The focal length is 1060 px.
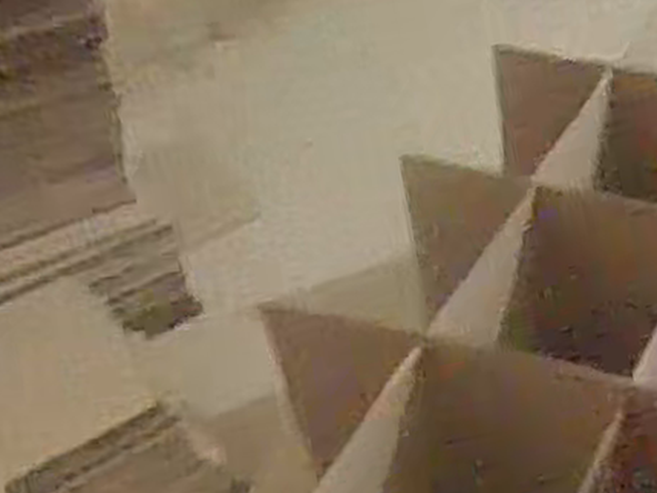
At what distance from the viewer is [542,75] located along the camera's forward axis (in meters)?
0.621

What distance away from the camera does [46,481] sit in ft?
1.838

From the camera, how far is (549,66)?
61.7cm

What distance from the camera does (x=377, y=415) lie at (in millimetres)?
430

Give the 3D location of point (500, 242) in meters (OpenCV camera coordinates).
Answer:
(0.082, -0.002, 0.504)

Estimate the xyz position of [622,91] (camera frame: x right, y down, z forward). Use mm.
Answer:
(166, -88, 591)

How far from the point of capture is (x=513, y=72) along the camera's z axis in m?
0.629

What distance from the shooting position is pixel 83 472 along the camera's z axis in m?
0.567

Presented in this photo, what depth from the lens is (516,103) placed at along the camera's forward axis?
2.094 ft

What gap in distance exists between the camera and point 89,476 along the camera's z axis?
1.864ft

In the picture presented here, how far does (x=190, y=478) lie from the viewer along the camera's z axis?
0.579m
